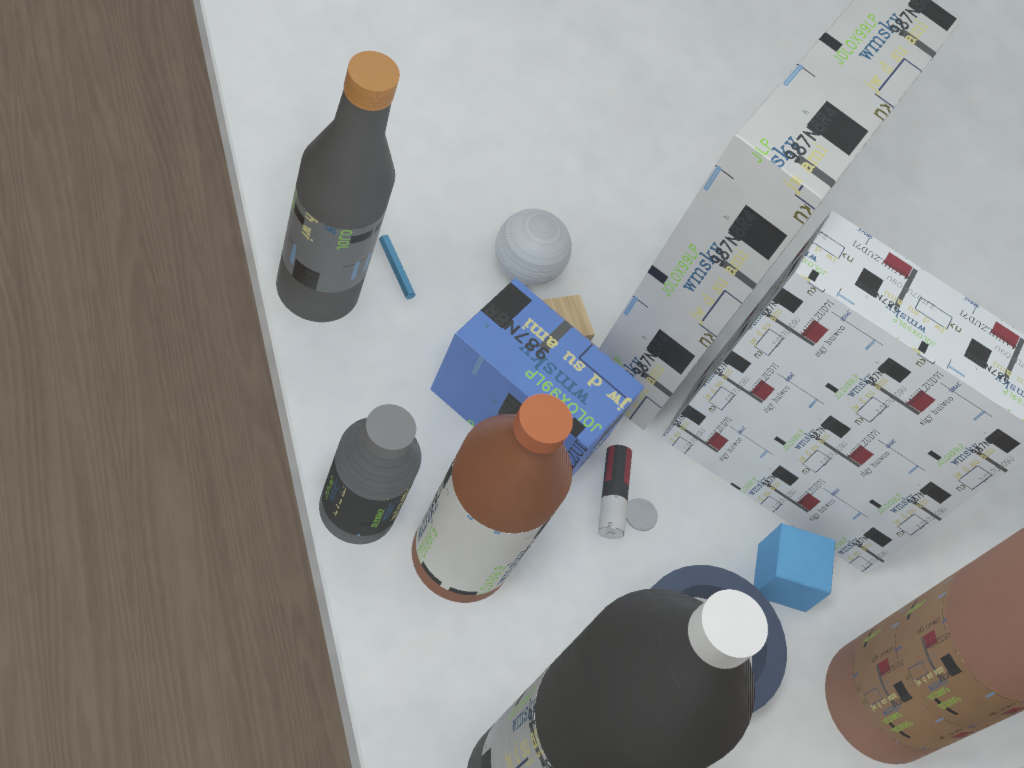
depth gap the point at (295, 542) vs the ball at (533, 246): 0.732 metres
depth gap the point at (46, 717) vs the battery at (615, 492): 0.596 metres
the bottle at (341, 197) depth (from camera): 0.829 metres
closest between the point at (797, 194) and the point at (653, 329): the point at (797, 194)
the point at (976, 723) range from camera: 0.815 metres
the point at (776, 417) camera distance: 0.895 metres
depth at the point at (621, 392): 0.893 metres
